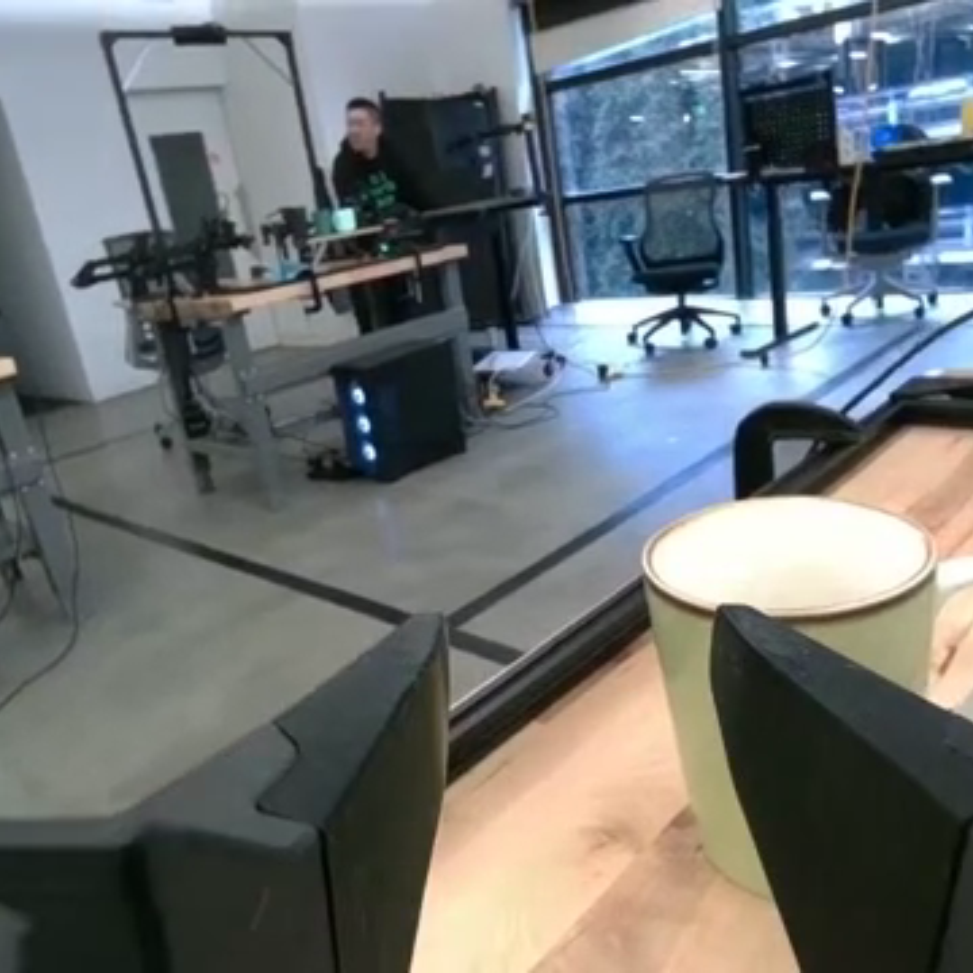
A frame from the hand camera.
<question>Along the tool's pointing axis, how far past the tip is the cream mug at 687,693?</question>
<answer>about 15.6 cm</answer>
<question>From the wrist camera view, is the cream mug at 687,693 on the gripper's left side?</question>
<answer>no</answer>
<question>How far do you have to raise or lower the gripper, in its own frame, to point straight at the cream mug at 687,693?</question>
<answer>down: 10.7 cm</answer>
